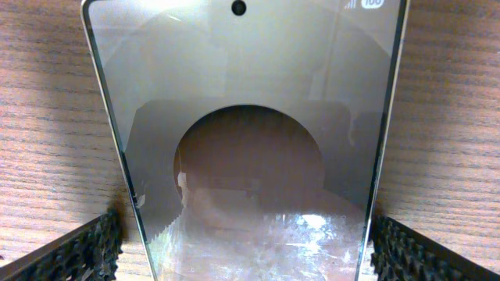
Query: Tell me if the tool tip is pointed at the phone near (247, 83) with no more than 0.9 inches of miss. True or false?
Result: false
